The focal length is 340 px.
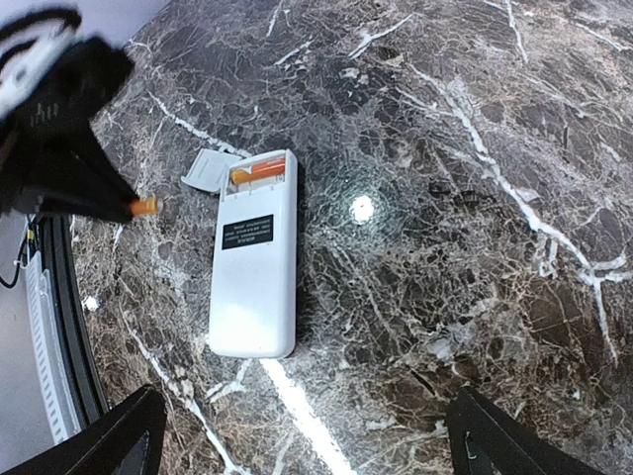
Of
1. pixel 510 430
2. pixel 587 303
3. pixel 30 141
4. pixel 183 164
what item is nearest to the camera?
pixel 510 430

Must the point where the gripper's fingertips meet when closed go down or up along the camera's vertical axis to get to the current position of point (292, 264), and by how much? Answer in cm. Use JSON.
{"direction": "up", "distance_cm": 3.7}

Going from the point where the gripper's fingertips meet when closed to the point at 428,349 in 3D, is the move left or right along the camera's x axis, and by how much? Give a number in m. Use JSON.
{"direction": "right", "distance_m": 0.061}

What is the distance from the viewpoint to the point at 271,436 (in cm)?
17.3

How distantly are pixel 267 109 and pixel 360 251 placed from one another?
0.146 m

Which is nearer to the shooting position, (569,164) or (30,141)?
(30,141)

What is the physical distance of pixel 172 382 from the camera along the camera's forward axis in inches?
8.40

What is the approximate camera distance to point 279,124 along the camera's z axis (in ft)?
0.816

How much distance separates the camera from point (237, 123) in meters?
0.269

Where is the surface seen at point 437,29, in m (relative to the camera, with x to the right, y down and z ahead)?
(0.103, -0.164, 0.219)

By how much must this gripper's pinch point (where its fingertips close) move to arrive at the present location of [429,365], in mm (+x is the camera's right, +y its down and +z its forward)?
(61, 12, 61)

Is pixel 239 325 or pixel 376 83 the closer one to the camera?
pixel 239 325

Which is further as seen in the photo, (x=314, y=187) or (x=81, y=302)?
(x=81, y=302)

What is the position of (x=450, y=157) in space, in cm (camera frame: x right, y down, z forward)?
(8.4, -4.7, 18.5)

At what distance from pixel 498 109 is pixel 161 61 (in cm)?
40.9

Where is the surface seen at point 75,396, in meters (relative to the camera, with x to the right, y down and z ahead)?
(-0.227, 0.155, 0.254)

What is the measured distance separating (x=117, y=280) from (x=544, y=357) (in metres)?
0.322

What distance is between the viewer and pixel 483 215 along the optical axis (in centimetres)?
16.6

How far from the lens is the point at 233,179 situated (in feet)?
0.751

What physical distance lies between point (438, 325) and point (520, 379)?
5.2 centimetres

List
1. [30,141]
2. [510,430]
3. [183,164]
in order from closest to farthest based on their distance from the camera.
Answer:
1. [510,430]
2. [30,141]
3. [183,164]

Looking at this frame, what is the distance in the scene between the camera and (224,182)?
230 millimetres

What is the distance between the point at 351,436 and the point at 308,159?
173 mm

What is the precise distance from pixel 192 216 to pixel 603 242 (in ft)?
0.906

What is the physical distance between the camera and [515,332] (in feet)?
0.464

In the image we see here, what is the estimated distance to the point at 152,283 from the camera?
0.251 metres

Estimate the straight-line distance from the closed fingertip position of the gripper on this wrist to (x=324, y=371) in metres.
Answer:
0.085
